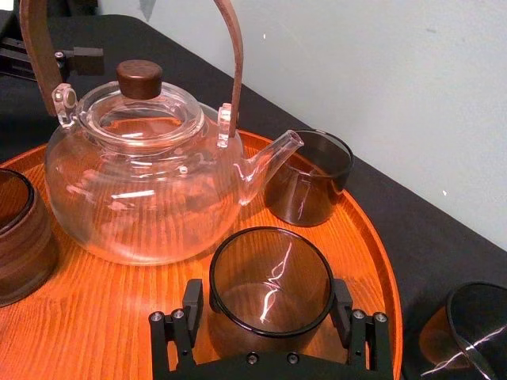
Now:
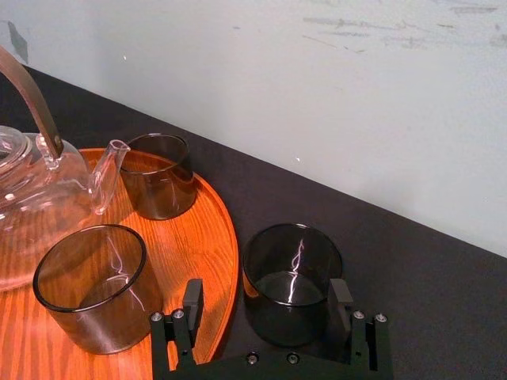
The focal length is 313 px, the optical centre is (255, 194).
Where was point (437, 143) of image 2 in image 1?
out of view
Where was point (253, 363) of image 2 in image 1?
on the gripper
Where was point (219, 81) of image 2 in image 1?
[377, 85]
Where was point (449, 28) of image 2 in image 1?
out of view
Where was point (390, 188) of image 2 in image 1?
out of view
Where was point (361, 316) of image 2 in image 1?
on the gripper
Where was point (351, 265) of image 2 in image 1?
out of view
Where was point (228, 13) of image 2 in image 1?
[427, 11]
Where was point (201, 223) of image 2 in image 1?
[341, 242]
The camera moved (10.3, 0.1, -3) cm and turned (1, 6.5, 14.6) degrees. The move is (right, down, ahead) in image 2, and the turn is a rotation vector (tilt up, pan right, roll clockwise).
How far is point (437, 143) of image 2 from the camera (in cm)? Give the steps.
Match in image 1: out of view, so can't triangulate
Depth ≈ 26.9 cm
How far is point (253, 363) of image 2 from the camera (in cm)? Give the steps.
Match in image 1: it moves with the camera, so can't triangulate
Depth ≈ 12.0 cm
